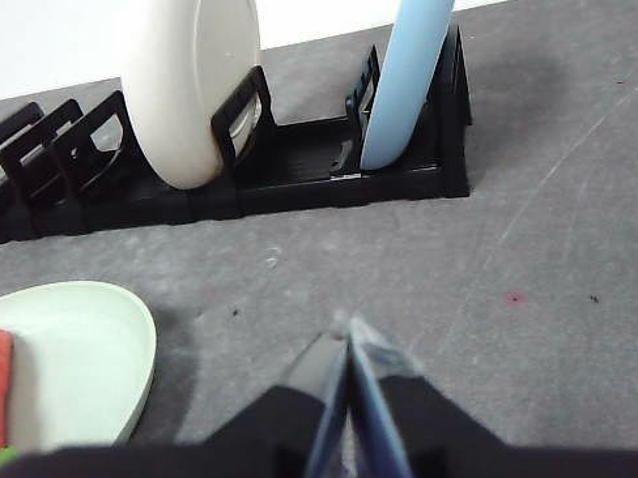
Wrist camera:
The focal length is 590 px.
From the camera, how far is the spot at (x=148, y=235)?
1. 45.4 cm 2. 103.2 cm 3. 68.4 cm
1.
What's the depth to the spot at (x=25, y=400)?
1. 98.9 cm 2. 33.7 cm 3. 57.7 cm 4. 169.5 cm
2.
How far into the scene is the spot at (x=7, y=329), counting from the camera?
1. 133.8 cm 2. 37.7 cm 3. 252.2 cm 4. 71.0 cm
2.
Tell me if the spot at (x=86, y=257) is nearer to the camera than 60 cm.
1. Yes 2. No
1.
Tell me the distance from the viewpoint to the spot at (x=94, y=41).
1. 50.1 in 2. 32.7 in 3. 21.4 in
2.
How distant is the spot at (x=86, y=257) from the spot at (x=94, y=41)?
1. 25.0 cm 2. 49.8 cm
2.
